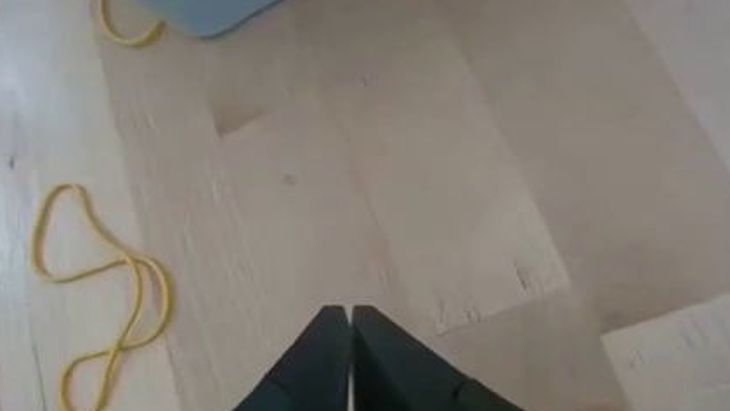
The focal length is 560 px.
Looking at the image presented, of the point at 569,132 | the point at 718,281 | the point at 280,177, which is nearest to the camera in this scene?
the point at 718,281

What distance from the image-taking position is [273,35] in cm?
22.3

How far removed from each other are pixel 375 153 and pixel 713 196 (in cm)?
9.7

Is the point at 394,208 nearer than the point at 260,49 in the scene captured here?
Yes

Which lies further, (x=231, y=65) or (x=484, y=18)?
(x=231, y=65)

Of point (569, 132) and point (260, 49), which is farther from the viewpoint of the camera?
point (260, 49)

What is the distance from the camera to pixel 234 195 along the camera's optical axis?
0.21 metres

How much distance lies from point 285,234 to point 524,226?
0.08 m

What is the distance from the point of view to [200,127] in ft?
0.74

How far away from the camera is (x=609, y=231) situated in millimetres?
170

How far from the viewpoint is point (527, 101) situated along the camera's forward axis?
0.19 m

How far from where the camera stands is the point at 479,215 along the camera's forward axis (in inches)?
7.17

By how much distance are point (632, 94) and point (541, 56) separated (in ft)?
0.10

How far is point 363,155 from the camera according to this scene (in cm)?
19.9

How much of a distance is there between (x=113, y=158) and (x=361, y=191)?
11.5 cm

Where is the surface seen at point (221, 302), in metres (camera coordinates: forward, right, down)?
(0.203, -0.054, 0.036)

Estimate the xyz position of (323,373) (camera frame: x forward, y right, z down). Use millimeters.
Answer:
(74, -6, 22)

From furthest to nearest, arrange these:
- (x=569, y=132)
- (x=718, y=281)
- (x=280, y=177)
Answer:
(x=280, y=177)
(x=569, y=132)
(x=718, y=281)

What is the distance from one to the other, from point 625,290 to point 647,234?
0.055 feet

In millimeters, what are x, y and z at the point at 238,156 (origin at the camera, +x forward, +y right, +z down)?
(215, -49, -19)

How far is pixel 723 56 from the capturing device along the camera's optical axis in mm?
172

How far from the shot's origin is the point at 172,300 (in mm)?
210
